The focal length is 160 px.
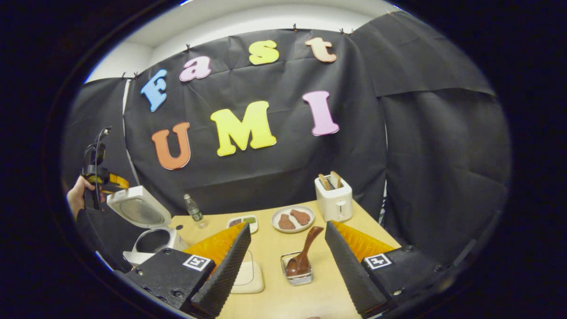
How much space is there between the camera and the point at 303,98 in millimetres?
849

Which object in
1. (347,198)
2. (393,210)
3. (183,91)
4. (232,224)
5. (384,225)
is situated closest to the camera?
(347,198)

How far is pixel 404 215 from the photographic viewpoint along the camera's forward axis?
74.0 cm

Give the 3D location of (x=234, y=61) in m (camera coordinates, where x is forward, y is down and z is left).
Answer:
(0.772, -0.751, 0.327)

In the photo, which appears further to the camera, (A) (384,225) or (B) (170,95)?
(A) (384,225)

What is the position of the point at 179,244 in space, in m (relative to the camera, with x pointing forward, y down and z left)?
(0.374, 0.353, 0.394)

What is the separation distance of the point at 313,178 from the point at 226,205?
22.91 inches

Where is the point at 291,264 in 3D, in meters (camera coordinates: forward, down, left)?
(0.317, 0.323, -0.021)

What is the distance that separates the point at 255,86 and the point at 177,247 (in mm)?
1014

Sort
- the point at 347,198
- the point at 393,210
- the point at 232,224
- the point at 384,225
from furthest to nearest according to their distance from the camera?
the point at 384,225, the point at 393,210, the point at 232,224, the point at 347,198

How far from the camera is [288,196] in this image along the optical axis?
2.990 ft

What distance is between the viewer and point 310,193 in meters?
0.926

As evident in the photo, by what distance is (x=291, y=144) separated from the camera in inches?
34.58

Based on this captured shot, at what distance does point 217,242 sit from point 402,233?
1.282 m

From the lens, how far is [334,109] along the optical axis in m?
0.861

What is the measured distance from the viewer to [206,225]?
673 millimetres

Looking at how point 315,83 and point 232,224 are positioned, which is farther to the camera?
point 315,83

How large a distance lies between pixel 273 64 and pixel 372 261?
42.80 inches

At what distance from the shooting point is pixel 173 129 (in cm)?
76.9

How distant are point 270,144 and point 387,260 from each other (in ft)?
2.794

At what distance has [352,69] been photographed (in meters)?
0.823

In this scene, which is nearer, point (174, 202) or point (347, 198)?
point (347, 198)

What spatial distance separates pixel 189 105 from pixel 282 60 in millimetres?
691
